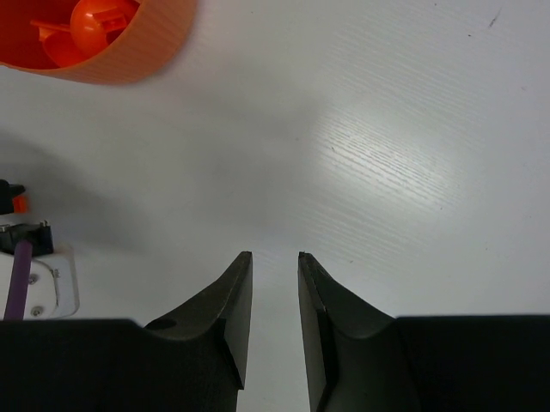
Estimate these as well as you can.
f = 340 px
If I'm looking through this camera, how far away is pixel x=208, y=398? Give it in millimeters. 63 mm
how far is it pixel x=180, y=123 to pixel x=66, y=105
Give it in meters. 0.103 m
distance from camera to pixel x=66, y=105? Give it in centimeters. 29.1 cm
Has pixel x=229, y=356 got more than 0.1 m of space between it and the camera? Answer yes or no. No
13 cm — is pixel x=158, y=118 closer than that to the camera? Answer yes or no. No
